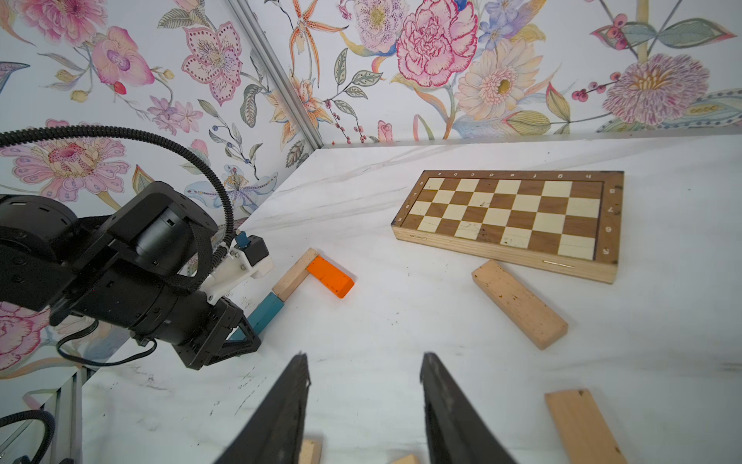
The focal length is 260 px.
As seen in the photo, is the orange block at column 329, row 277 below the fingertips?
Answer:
no
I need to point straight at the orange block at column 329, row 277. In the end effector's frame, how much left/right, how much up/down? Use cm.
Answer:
5.2 cm to the left; 15.3 cm down
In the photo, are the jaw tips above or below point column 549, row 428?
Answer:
above
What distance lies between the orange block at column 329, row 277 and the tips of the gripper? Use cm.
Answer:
about 29.7 cm
